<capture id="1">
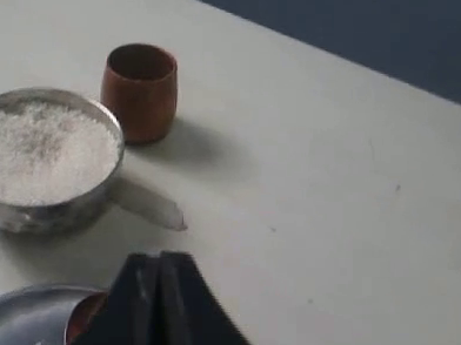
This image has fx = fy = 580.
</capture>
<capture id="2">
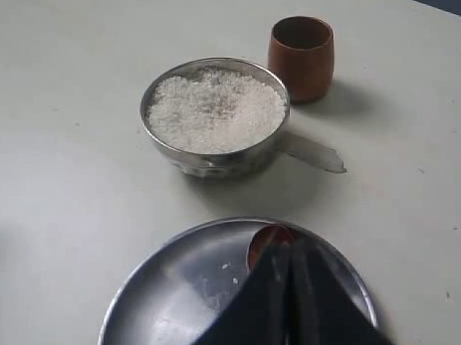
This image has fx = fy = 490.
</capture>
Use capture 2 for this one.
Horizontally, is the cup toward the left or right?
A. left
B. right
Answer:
B. right
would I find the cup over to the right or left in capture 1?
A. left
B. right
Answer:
A. left
